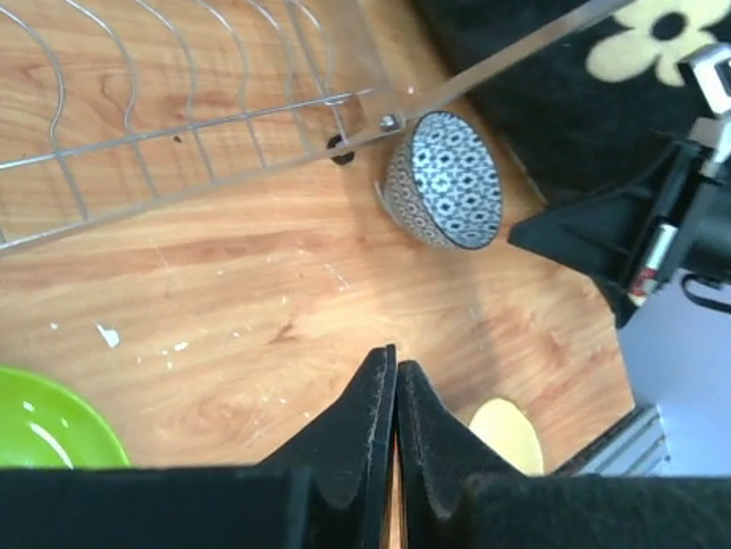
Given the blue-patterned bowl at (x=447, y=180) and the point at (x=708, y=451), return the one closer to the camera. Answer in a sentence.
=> Of the blue-patterned bowl at (x=447, y=180) and the point at (x=708, y=451), the shallower in depth is the blue-patterned bowl at (x=447, y=180).
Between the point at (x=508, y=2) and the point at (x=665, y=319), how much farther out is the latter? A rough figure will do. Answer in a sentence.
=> Along the optical axis, the point at (x=665, y=319) lies beyond the point at (x=508, y=2) by 29 cm.
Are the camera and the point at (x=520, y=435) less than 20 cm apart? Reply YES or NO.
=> NO.
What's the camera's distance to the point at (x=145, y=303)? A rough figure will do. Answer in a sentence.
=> The camera is separated from the point at (x=145, y=303) by 36 cm.
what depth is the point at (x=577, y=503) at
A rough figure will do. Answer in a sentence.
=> The camera sees the point at (x=577, y=503) at a depth of 3 cm.
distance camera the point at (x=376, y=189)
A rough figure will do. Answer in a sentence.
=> Seen from the camera, the point at (x=376, y=189) lies at a depth of 52 cm.
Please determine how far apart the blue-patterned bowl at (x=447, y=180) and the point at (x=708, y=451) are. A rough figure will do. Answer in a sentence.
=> From the blue-patterned bowl at (x=447, y=180) to the point at (x=708, y=451) it is 56 cm.
